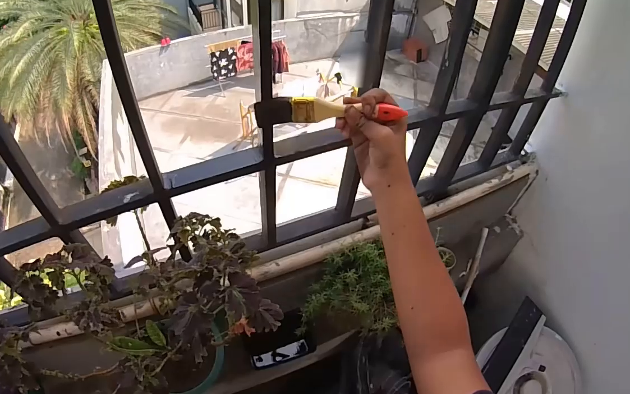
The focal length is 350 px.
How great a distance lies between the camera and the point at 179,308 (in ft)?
0.973

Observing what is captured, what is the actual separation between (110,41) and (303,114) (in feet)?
0.793

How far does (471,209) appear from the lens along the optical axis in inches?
35.77

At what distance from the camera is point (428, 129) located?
63.9 cm

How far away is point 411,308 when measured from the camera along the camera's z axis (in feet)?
1.254

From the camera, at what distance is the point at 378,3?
39.0cm

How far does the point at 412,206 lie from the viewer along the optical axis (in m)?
0.390

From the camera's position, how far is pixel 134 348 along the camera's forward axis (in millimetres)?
443

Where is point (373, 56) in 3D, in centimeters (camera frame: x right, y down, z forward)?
(8.3, -19.2, 44.2)

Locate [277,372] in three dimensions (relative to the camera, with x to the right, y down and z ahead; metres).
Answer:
(-0.099, 0.500, 0.892)

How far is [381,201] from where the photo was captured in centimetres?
41.4

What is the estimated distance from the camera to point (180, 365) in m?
0.598

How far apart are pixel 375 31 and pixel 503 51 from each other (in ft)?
0.991

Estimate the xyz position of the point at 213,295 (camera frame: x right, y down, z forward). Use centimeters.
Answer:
(-9.1, 9.0, 29.5)
